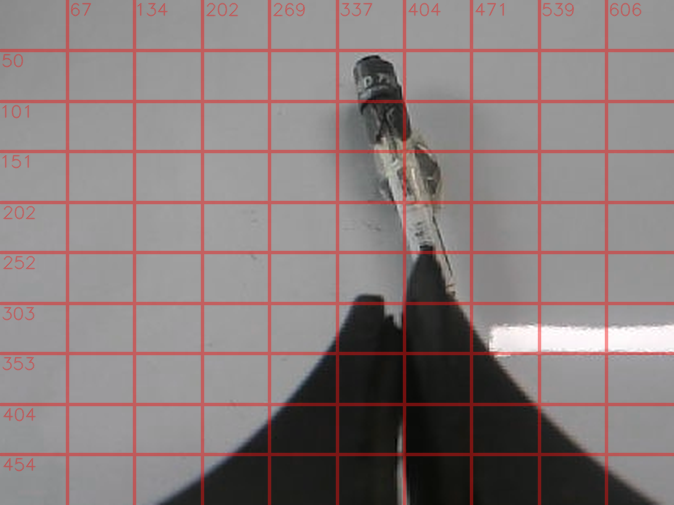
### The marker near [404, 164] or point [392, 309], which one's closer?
point [392, 309]

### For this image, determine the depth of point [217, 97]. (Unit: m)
0.394 m

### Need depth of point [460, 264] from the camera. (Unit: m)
0.363 m

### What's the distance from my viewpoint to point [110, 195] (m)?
0.391 m

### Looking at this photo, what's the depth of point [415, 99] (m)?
0.381 m

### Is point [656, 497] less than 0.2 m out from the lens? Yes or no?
no

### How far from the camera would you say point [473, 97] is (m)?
0.377 m

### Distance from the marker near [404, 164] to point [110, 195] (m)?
0.143 m

